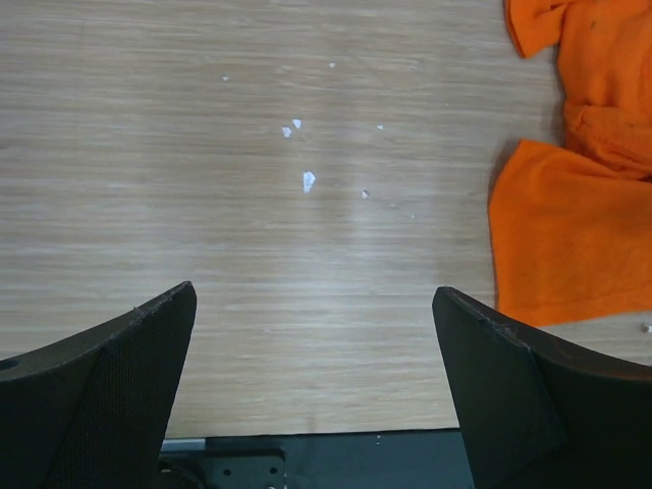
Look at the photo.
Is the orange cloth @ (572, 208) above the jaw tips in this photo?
Yes.

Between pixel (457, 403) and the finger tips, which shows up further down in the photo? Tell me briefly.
In the photo, pixel (457, 403) appears further down.

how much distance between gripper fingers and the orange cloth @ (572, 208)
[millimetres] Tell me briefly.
Approximately 281 mm.

